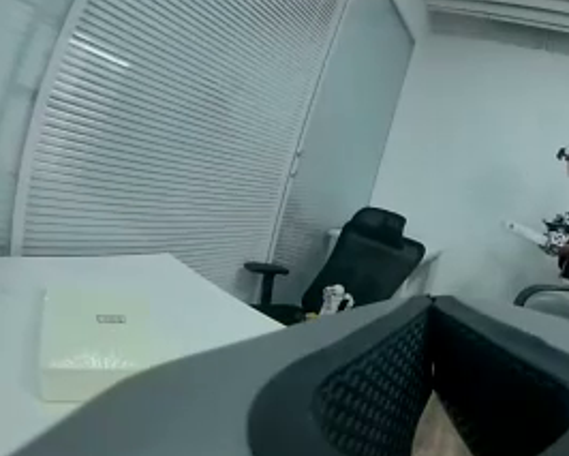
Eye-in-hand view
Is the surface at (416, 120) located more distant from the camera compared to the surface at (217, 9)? Yes.
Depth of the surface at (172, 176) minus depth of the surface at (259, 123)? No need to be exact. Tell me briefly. Just about -0.2 m.
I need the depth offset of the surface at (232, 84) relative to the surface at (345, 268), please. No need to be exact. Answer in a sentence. Depth difference is -0.5 m.
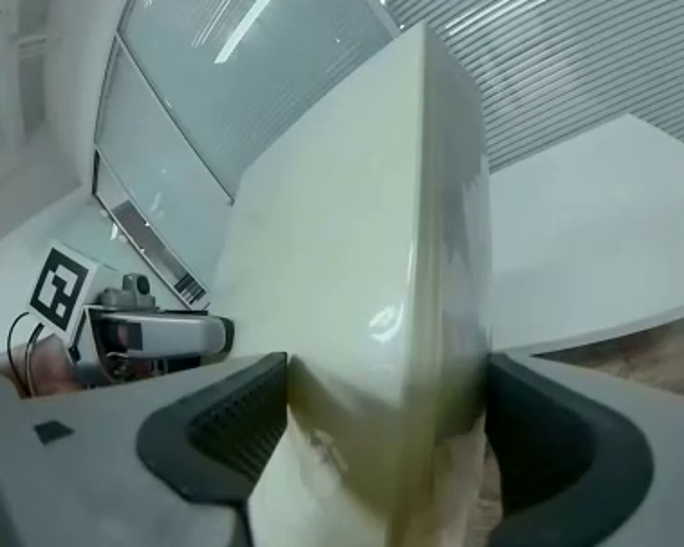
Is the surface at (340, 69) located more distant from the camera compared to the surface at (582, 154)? Yes.
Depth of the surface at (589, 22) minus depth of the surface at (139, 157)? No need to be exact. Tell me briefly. Just about -1.1 m.
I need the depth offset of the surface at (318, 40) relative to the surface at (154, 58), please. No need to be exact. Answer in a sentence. Depth difference is -0.3 m.
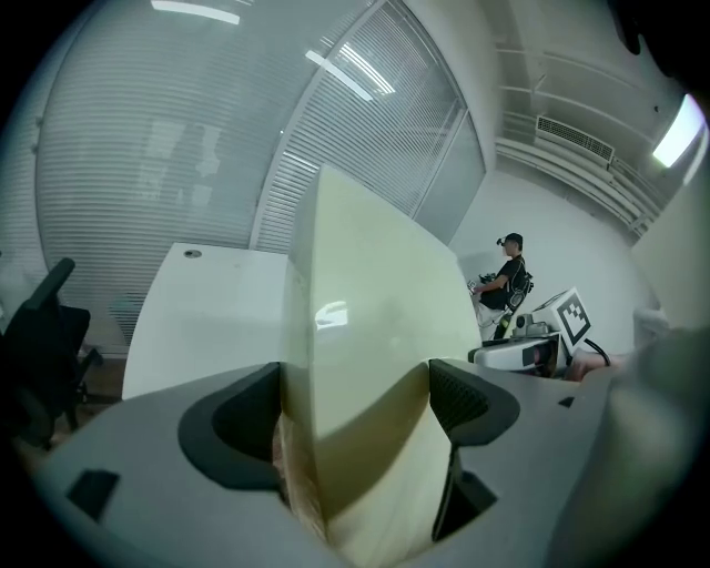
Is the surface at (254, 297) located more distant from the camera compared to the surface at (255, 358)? Yes.
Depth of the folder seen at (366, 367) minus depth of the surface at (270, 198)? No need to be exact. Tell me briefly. Just about -0.5 m.
